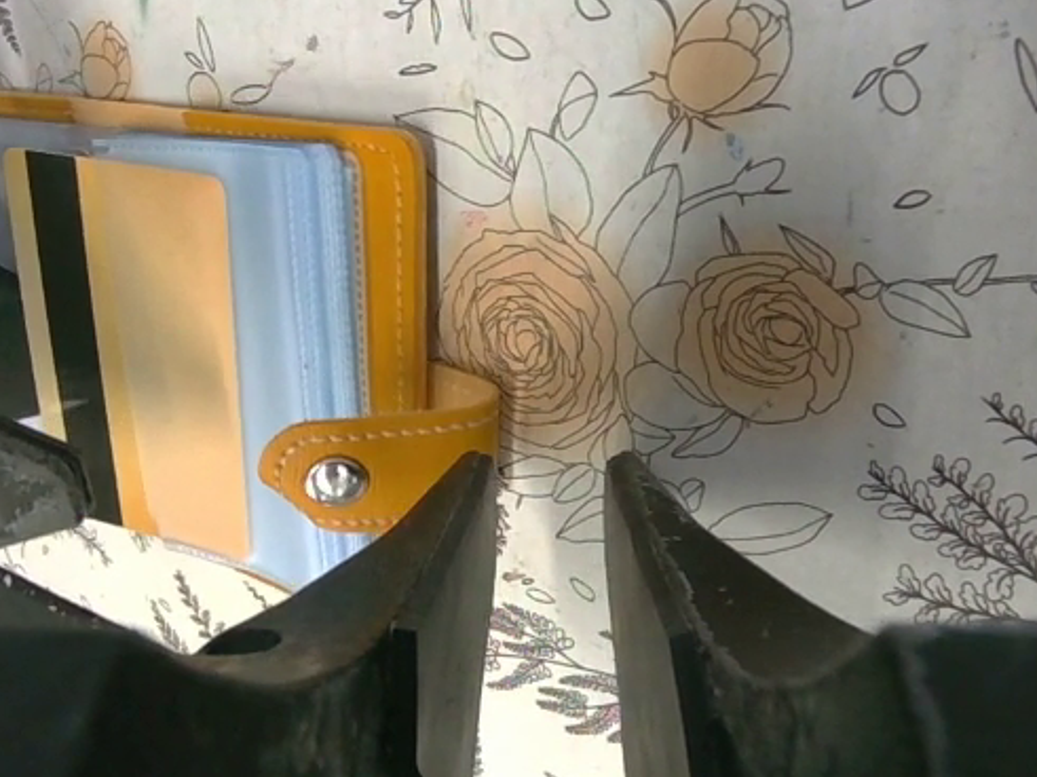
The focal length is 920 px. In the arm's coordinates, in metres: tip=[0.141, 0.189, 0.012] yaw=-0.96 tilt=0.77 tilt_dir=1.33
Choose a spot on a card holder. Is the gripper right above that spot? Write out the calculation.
Card holder: pixel (391, 412)
Going straight down, the gripper lands at: (577, 454)
Offset right in the picture ≈ -0.034 m
Offset up in the picture ≈ 0.004 m
Picture right, in the arm's axes = (cos(yaw), sin(yaw)) = (cos(-0.96), sin(-0.96)) = (0.574, -0.819)
Picture up, in the arm's axes = (-sin(yaw), cos(yaw)) = (0.819, 0.574)
Move = offset right × picture right + offset up × picture up = -0.034 × (0.574, -0.819) + 0.004 × (0.819, 0.574) = (-0.016, 0.030) m
Target = tip + move = (0.141, 0.189) + (-0.016, 0.030) = (0.125, 0.219) m
Length of the move = √((-0.016)² + 0.030²) = 0.034 m
Lined up (within 0.02 m)? 0.034 ≥ 0.02, so no
